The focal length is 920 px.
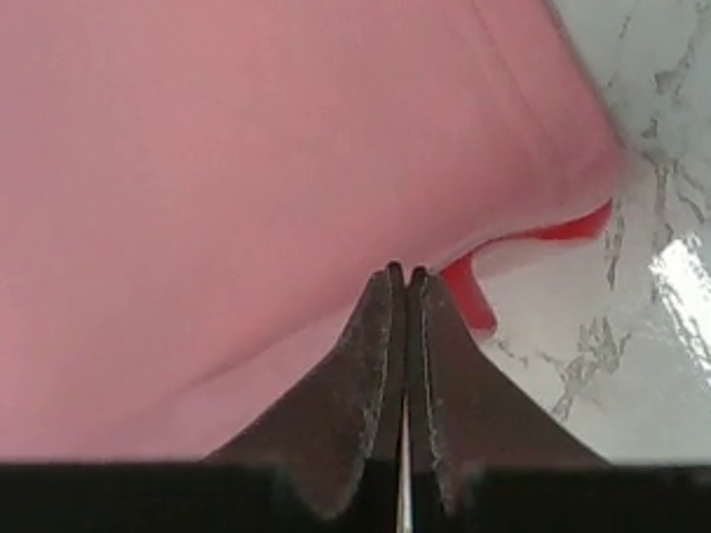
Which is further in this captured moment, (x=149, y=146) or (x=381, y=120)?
(x=149, y=146)

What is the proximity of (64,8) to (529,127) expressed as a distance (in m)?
0.200

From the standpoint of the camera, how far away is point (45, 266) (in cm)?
39.0

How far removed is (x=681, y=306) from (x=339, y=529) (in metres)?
0.195

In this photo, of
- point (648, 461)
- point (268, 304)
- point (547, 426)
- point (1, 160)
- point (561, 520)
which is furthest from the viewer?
point (1, 160)

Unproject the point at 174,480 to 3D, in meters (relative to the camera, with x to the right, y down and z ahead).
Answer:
(-0.007, 0.008, 0.035)

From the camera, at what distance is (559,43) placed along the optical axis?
225 millimetres

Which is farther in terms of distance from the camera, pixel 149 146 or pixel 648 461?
pixel 149 146

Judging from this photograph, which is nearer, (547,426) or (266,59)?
(547,426)

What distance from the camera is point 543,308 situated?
9.70 inches

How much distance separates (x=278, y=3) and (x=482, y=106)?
0.258 ft

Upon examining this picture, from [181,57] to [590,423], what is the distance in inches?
7.01

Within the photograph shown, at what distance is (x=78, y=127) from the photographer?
1.165ft

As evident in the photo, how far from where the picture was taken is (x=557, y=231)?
9.38 inches

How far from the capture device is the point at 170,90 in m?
0.318

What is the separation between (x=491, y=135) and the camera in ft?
0.799

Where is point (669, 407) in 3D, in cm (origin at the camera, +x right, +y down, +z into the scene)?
(7.9, 3.5, 23.1)

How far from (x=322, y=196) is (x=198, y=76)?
0.064 meters

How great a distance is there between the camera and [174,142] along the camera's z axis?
32.3cm

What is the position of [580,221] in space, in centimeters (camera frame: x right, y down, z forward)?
(5.8, -1.2, 23.4)

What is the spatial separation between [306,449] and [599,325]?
0.553ft

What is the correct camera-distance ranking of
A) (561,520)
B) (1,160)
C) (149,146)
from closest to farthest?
1. (561,520)
2. (149,146)
3. (1,160)

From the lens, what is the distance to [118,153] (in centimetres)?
34.3
